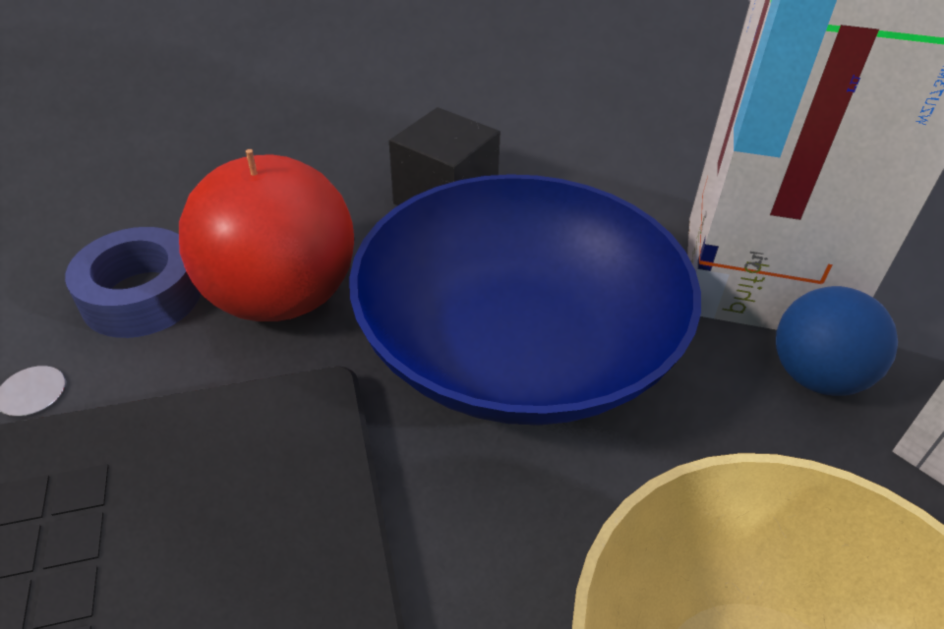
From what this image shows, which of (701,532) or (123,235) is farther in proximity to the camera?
(123,235)

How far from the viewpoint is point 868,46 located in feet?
0.775

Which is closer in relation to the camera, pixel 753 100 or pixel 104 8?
pixel 753 100

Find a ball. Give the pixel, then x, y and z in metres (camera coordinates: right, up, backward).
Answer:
[836,340], at (0.133, -0.010, -0.272)

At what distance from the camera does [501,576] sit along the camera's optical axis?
9.60 inches

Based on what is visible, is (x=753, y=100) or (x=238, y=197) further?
(x=238, y=197)

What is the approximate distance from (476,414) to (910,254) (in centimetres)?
24.7

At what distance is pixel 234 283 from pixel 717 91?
1.109 ft

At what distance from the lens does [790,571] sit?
232 millimetres

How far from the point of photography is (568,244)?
0.343 meters

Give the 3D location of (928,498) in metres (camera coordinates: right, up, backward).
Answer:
(0.164, -0.066, -0.267)

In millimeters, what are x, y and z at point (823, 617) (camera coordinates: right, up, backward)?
(107, -93, -228)

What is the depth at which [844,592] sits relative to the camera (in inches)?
8.91

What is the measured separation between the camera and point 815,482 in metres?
0.222

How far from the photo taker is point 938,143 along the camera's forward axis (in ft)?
0.827

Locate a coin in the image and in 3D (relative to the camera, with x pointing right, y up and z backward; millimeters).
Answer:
(31,391), at (-172, -30, -292)

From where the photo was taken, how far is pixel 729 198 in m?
0.286

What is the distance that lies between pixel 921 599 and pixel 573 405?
0.372 feet

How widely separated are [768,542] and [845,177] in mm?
132
